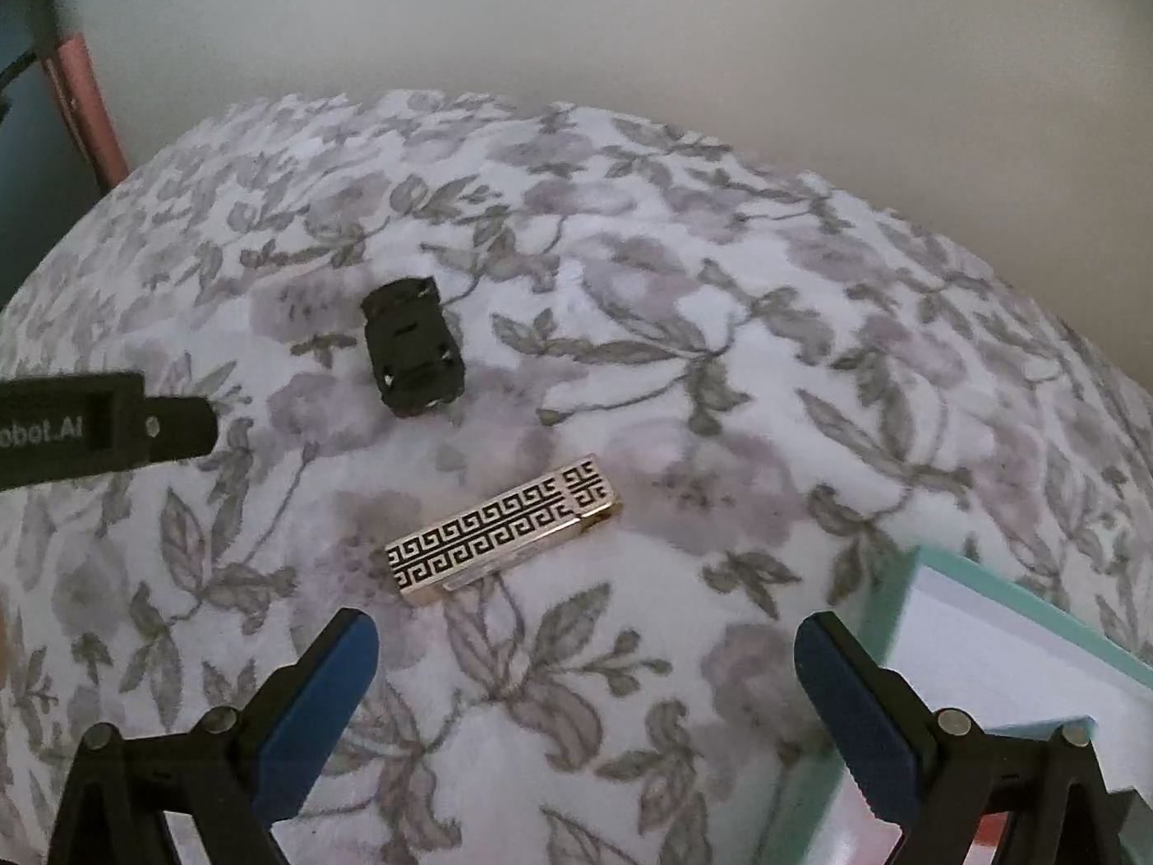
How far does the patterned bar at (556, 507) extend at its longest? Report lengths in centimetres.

7.8 centimetres

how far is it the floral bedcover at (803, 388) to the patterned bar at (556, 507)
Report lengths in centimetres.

12.0 centimetres

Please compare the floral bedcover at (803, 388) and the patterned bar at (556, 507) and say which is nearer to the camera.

the patterned bar

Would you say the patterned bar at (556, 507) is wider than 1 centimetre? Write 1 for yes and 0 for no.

1

